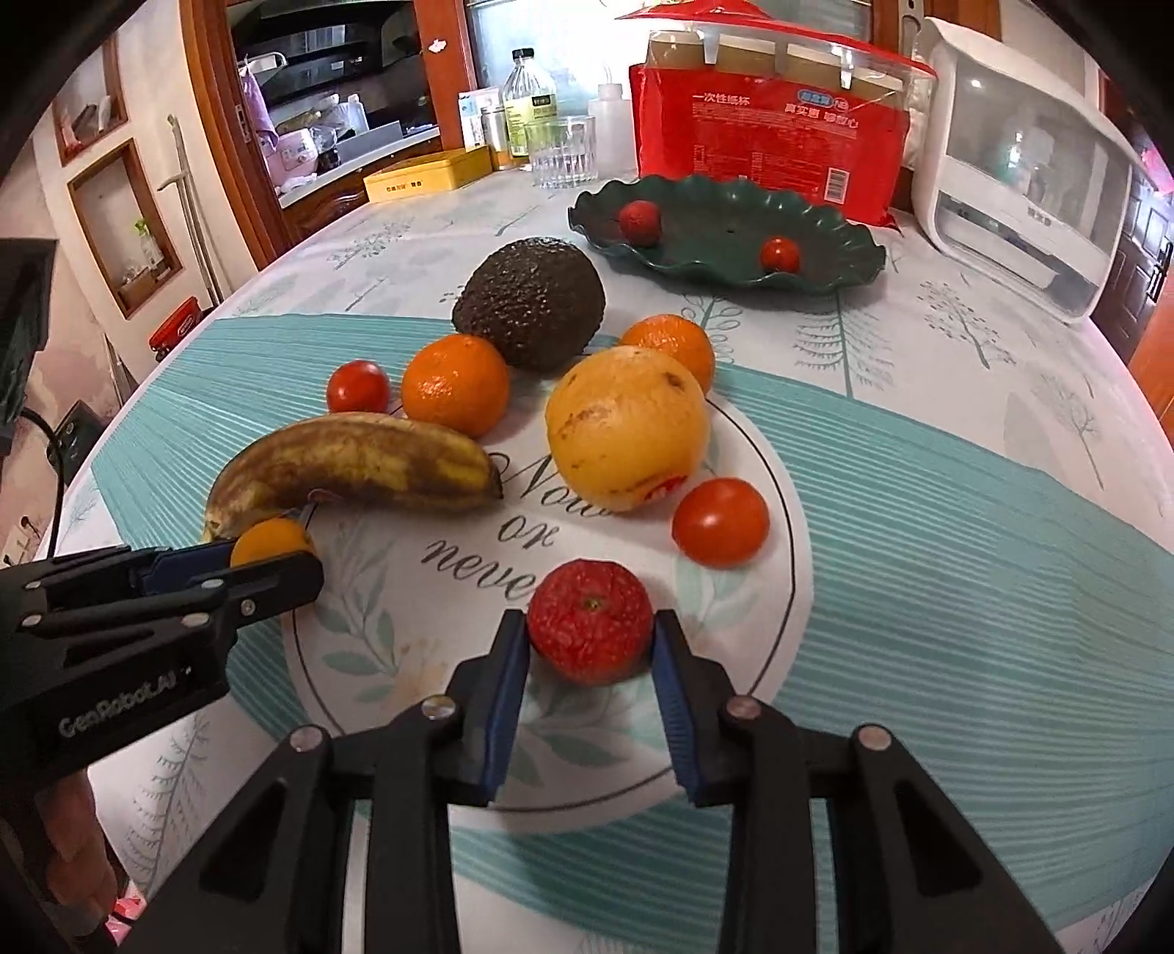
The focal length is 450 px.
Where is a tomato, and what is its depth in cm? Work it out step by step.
Pixel: (720, 521)
Endpoints: (703, 565), (741, 479)
Size in the image = √((741 - 703)² + (565 - 479)²) = 94 px
Real size ≈ 2.8 cm
Distance from the camera = focal length · real size / size in the image = 450 · 2.8 / 94 = 13.4 cm
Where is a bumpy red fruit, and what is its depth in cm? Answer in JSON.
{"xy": [590, 620], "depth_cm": 10.6}
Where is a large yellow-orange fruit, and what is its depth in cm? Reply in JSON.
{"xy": [626, 429], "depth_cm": 12.1}
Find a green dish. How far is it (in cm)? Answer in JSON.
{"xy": [726, 235], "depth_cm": 28.5}
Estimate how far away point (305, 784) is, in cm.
5.1
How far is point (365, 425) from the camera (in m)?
0.149
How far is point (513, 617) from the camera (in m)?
0.115
